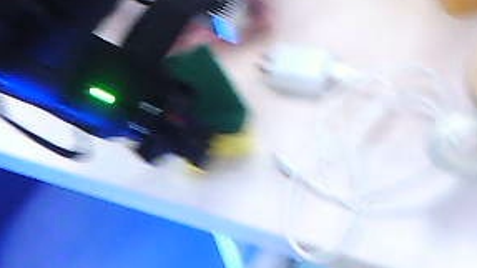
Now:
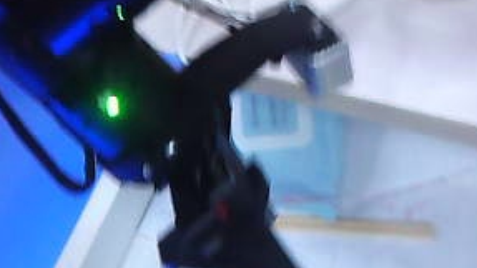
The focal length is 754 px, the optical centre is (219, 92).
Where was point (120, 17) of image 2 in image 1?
moved
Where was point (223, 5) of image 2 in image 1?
[329, 190]
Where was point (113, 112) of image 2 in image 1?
moved
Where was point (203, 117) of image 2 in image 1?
moved
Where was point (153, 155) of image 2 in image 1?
moved
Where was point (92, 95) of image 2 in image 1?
moved
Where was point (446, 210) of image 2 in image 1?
out of view
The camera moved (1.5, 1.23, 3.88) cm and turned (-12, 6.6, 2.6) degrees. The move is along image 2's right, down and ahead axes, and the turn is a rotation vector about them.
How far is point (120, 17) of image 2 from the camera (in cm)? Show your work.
Same point in image 1: it moved, so can't triangulate
Estimated depth ≈ 32.6 cm
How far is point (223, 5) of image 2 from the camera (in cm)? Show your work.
Same point in image 1: (329, 190)
Lens distortion: small
With the camera's turn undone = (329, 190) rotated by (12, -6.6, -2.6) degrees = (241, 28)
Parallax in y = 28 − 5 = 23 px
Pixels from centre = 28 − 92 = -64 px
Depth = (focal length × move down − pixels from centre × move ahead) ÷ parallax = (754 × 1.23 − (-64) × 3.88) ÷ 23 = (927.42 − (-248.32)) ÷ 23 = 1175.74 ÷ 23 = 51.1 cm
